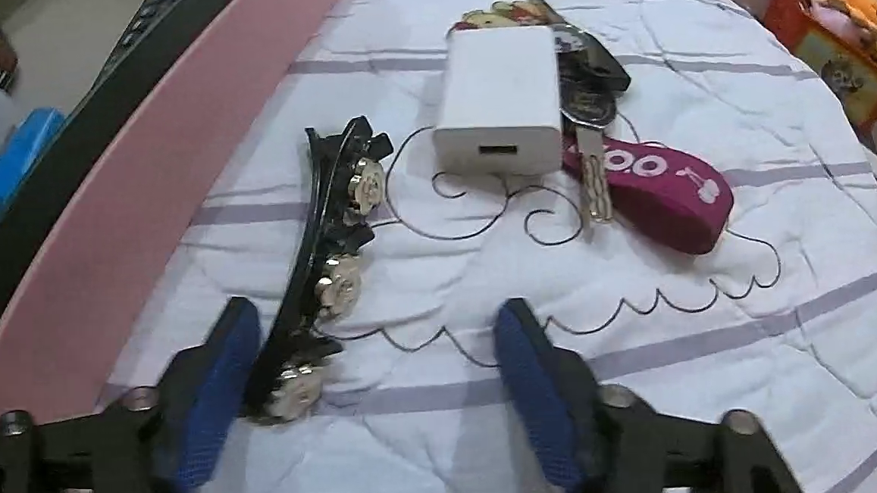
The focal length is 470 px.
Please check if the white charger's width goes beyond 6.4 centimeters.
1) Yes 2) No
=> 2)
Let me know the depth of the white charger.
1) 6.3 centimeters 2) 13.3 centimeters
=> 2)
